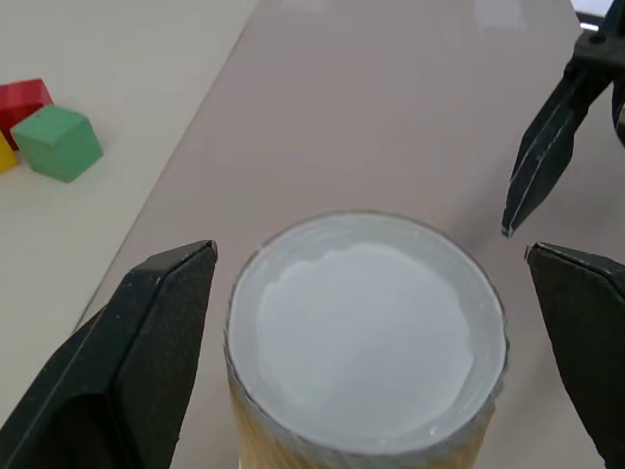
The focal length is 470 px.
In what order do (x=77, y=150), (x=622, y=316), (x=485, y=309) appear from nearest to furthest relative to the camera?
(x=622, y=316)
(x=485, y=309)
(x=77, y=150)

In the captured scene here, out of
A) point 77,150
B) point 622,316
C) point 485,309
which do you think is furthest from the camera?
point 77,150

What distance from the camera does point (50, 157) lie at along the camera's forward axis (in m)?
0.364

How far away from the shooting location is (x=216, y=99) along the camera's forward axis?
0.451 metres

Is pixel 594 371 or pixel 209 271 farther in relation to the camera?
pixel 209 271

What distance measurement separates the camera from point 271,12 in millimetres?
586

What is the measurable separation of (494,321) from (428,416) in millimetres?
23

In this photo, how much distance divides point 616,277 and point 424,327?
0.033 m

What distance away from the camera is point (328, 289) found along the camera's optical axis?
0.309ft

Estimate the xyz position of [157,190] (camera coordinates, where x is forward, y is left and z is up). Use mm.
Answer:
(367, 119, 34)

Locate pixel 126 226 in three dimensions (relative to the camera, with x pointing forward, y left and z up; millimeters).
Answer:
(342, 133, 6)

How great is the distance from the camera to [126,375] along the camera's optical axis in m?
0.061

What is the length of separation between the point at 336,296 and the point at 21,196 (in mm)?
357

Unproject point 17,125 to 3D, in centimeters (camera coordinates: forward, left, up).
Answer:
(36.4, 22.5, 8.4)

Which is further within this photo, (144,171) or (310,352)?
(144,171)

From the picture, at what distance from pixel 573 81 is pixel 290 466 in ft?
0.567

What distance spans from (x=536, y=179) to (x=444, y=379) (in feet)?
0.374

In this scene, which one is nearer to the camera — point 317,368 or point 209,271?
point 317,368

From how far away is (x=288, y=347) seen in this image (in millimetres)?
86

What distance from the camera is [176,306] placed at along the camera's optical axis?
80mm

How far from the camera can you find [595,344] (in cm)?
7.5

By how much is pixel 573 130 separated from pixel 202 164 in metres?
0.284

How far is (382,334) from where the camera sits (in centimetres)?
8.9
